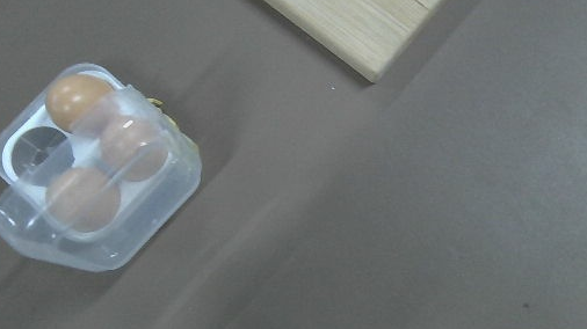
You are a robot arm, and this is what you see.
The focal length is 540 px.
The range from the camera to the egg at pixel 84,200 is 26.1cm.
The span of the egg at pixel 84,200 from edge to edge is 3.5cm.
